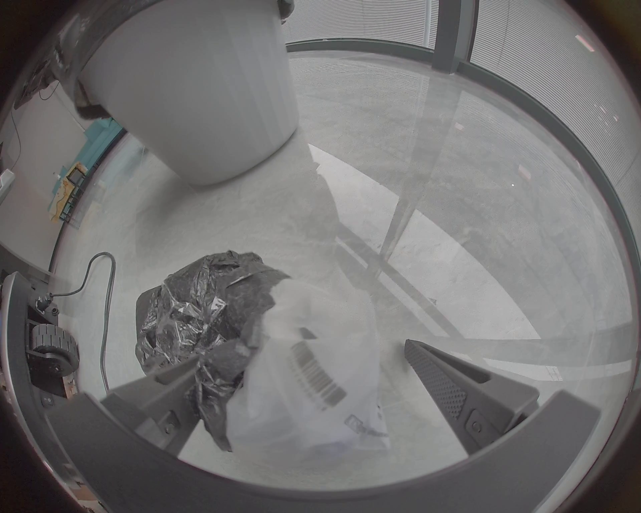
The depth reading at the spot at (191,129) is 108 mm.
